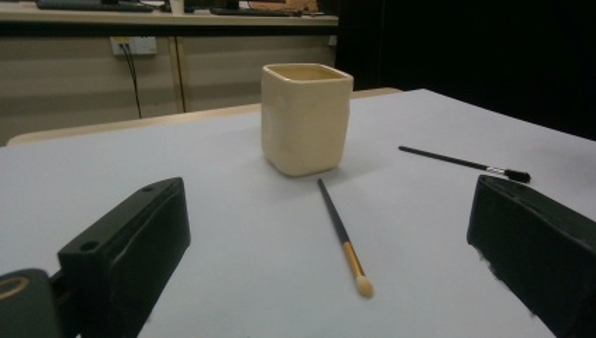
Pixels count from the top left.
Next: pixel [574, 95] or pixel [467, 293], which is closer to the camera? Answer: pixel [467, 293]
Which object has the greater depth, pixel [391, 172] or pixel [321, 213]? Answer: pixel [391, 172]
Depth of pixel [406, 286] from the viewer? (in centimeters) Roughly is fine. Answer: 22
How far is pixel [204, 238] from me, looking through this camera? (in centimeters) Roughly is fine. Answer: 25
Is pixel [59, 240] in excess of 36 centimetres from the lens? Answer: no
